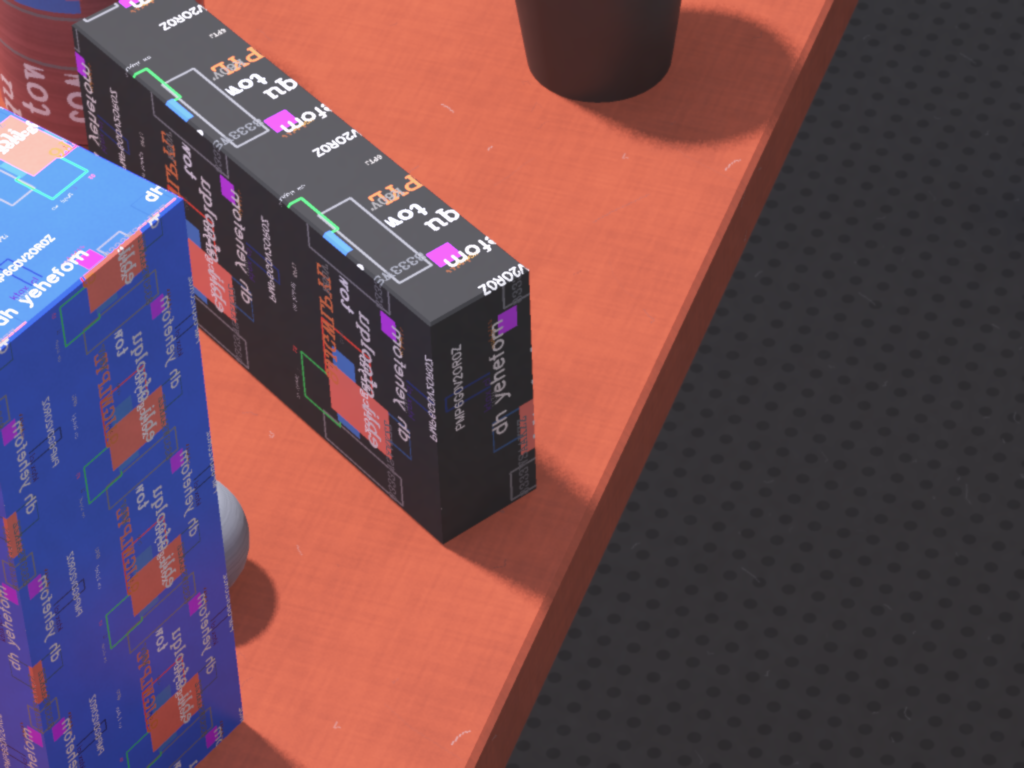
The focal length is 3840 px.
The point at (869, 381) from the box at pixel (324, 262), distance, in cm? A rough figure will do.
=> about 121 centimetres
The point at (937, 229) from the point at (312, 229), distance, in cm? A rough figure will do.
=> about 132 centimetres
The point at (214, 453) from the point at (556, 566), distance, in cm? A rough figure will do.
=> about 11 centimetres
The point at (326, 742) from the point at (862, 595), distance, in cm? A rough figure will do.
=> about 111 centimetres
Depth ordering question: the point at (862, 595) in front of the box at pixel (324, 262) relative to the camera? (Y/N)
=> N
